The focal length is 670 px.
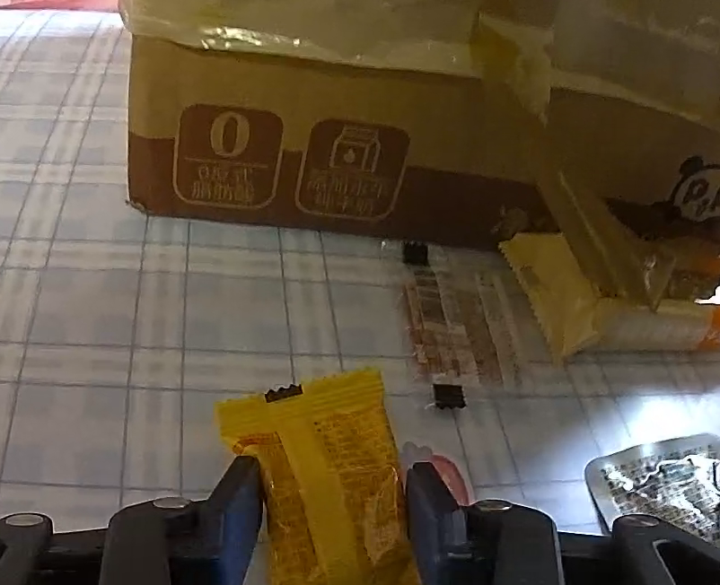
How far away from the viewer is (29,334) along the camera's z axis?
0.196 metres

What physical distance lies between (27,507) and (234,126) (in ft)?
0.451

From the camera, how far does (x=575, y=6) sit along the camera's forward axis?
0.638ft

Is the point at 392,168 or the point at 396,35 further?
the point at 392,168

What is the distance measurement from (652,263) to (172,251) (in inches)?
6.96

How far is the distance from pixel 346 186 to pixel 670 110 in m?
0.126

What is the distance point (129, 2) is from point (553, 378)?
191mm

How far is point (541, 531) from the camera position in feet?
0.309

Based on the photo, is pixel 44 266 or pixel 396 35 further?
pixel 44 266

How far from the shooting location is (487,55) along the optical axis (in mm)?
204

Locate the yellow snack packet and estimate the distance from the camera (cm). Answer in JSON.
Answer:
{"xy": [334, 509], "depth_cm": 14.4}

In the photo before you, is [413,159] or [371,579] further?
[413,159]

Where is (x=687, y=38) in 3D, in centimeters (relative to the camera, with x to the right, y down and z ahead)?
(11.6, -9.1, 20.5)

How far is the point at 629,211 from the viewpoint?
25.9 centimetres

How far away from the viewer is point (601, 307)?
229mm

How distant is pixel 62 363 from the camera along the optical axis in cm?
19.2

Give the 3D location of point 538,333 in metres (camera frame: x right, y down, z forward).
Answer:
(0.067, 0.015, 0.245)

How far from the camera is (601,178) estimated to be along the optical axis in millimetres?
246
